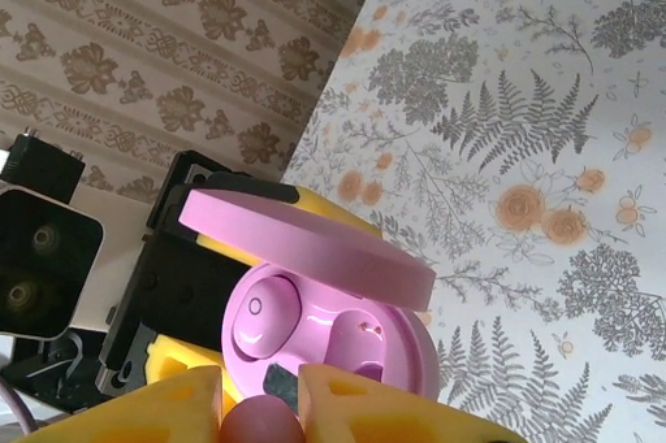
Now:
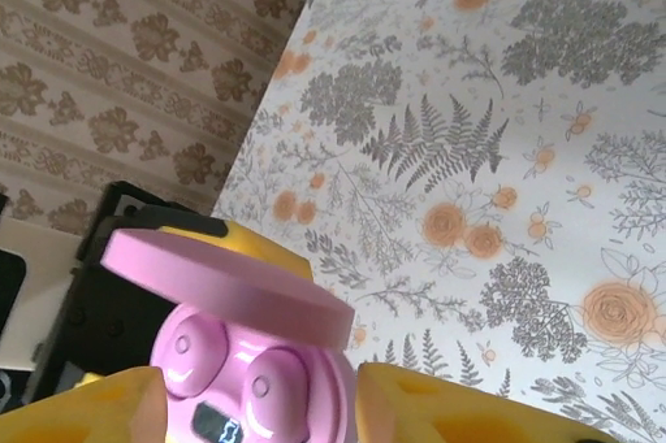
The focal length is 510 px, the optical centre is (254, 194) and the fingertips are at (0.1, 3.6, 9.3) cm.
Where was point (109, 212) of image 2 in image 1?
[179, 180]
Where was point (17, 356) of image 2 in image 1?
[93, 317]
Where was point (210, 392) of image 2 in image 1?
[281, 354]
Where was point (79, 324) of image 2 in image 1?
[151, 288]
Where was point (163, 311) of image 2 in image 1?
[228, 276]
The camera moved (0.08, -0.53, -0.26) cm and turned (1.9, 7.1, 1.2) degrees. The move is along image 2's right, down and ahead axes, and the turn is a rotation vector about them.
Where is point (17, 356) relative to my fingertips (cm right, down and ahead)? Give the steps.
In image 1: (93, 317)
Lens distortion: too large to triangulate
Estimated depth ≈ 16.9 cm
Right of the camera = (x - centre x) * depth / focal length = (17 - 254) * 16.9 / 510 = -7.9 cm
Down from the camera = (y - centre y) * depth / focal length = (356 - 194) * 16.9 / 510 = 5.4 cm
Offset = (right, down, depth) - fingertips = (-7.9, 5.4, 16.9) - (0.1, 3.6, 9.3) = (-8.0, 1.8, 7.6) cm
Between the fingers? no
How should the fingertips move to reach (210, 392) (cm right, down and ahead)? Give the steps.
In image 1: (281, 354)
Lens distortion: small
Without the rotation = (281, 354) rotated by (-1.9, -7.1, -1.2) degrees = (221, 373)
Parallax in y = 373 - 392 = -19 px
Pixels from centre = 373 - 194 = 179 px
Depth = (focal length * move down - pixels from centre * move ahead) / parallax = (510 * (-0.53) - 179 * (-0.26)) / (-19) = (-270.3 - (-46.54)) / (-19) = -223.76 / (-19) = 11.8 cm
Right of the camera = (x - centre x) * depth / focal length = (210 - 254) * 11.8 / 510 = -1.0 cm
Down from the camera = (y - centre y) * depth / focal length = (392 - 194) * 11.8 / 510 = 4.6 cm
Offset = (right, down, depth) - fingertips = (-1.0, 4.6, 11.8) - (0.1, 3.6, 9.3) = (-1.1, 1.0, 2.5) cm
Between the fingers? no
